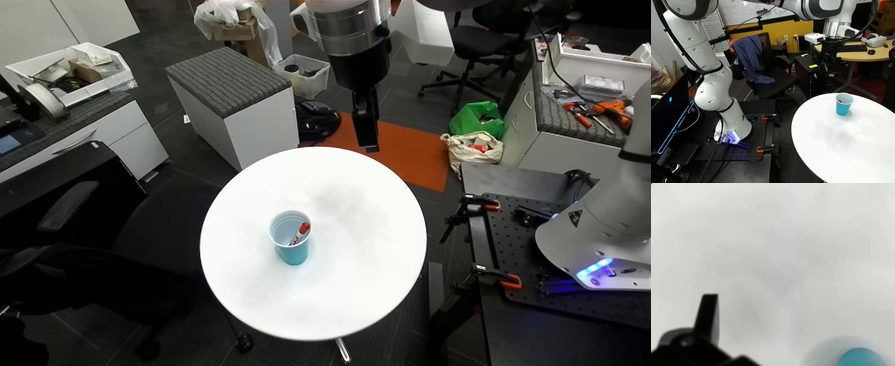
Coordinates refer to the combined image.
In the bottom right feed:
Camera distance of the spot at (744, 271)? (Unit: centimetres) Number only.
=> 50.4
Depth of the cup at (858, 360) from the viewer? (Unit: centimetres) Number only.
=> 45.2
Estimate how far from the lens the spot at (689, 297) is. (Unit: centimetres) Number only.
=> 51.7
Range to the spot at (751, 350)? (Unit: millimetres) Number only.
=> 519
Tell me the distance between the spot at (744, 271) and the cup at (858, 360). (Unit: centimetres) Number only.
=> 19.5
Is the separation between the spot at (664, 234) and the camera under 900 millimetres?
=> Yep.
